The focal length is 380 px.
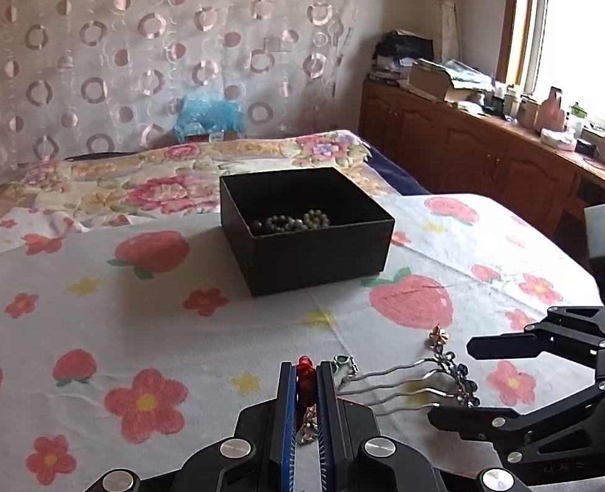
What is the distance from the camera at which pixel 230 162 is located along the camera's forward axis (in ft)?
4.336

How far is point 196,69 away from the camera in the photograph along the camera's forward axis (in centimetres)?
188.1

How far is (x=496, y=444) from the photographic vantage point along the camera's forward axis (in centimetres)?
15.3

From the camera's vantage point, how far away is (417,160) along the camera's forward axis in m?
1.935

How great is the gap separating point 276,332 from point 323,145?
1.308 meters

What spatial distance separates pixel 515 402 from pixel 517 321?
0.317 ft

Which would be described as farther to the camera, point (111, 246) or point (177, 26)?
point (177, 26)

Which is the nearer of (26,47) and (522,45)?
(26,47)

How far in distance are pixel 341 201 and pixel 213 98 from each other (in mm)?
1878

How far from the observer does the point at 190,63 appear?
1.851 m

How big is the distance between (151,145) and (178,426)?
2.056m

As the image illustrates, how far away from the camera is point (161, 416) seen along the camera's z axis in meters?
0.201

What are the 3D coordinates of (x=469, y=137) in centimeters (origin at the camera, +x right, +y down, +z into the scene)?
(75.5, -51.0, 157.0)

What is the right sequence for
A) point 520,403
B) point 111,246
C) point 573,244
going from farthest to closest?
point 573,244, point 111,246, point 520,403

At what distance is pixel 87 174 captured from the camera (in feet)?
3.874

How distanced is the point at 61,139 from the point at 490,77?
2308mm

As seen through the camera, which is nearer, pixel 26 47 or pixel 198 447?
pixel 198 447

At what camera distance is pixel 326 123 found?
228.6cm

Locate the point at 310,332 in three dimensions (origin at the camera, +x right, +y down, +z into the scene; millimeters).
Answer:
(6, 63, 274)

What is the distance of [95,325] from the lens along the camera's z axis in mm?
258

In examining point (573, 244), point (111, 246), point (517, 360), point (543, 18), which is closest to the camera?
point (517, 360)

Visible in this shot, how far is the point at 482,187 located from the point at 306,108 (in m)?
1.142

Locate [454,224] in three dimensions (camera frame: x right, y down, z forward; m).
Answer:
(0.188, -0.029, 0.445)
